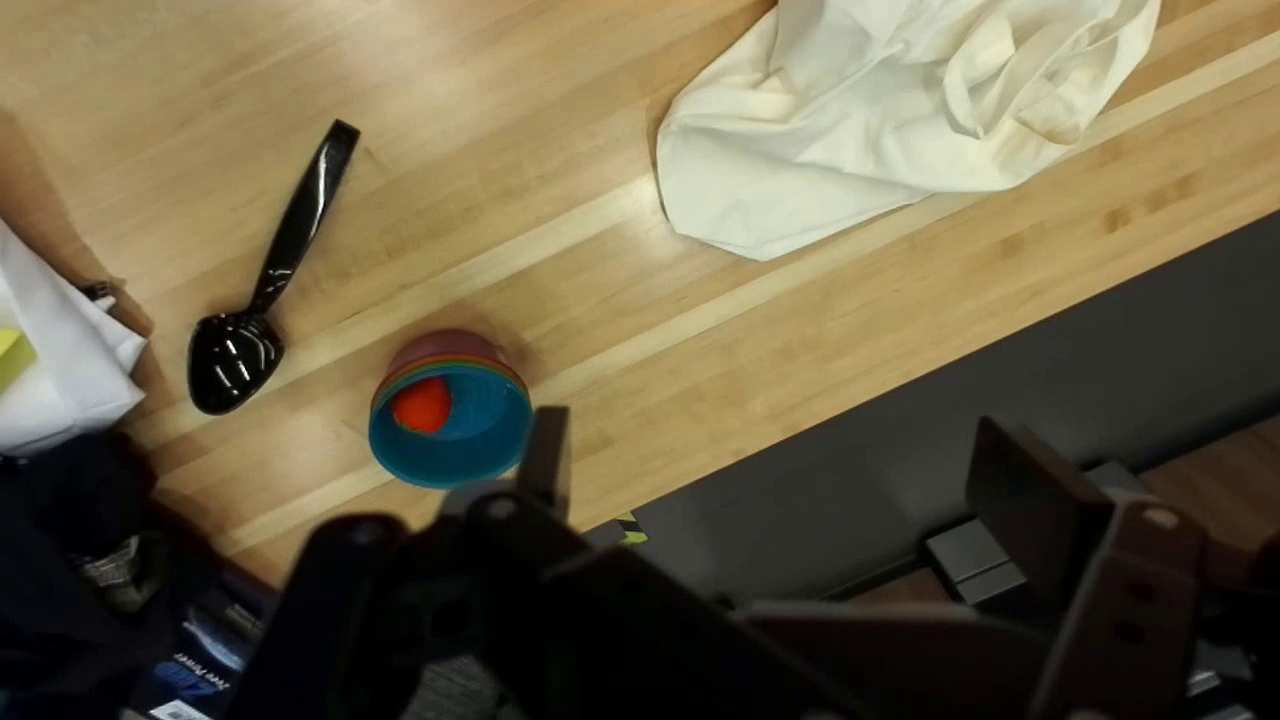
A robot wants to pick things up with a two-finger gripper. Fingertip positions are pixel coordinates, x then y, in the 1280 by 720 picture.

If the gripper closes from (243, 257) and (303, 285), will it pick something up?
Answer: Yes

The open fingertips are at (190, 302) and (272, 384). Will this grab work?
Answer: Yes

